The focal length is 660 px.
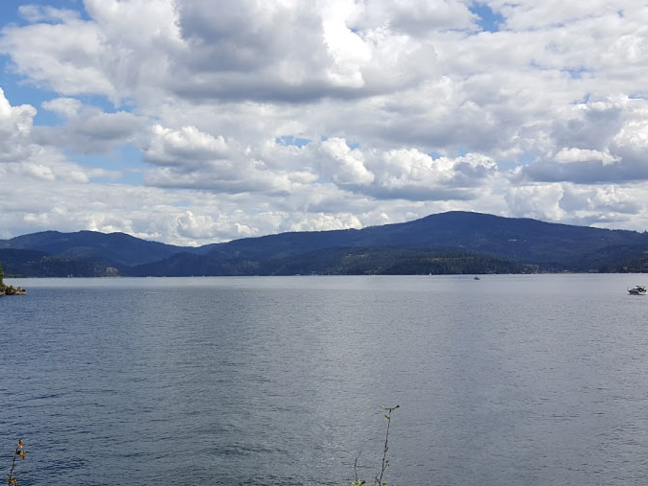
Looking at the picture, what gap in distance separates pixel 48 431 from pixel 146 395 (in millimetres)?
14842

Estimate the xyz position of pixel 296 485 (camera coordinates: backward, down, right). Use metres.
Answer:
(-36.69, 13.64, -1.65)

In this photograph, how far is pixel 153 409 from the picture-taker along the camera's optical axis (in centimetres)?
5348

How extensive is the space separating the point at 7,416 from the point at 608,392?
177ft

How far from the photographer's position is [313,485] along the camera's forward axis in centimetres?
3677

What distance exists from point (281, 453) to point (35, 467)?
1535 centimetres

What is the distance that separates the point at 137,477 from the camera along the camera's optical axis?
119 ft

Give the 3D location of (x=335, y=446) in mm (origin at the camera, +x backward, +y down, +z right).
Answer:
(-44622, 13763, 621)

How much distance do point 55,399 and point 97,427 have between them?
11553 mm

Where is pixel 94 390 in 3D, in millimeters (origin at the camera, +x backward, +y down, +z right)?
(-60459, 14227, -22066)

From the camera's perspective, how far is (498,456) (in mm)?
43610

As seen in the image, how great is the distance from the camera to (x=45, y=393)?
5810cm

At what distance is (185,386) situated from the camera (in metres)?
64.1

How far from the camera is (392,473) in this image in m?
39.4

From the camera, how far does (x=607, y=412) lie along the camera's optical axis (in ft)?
188

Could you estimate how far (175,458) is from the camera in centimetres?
4047
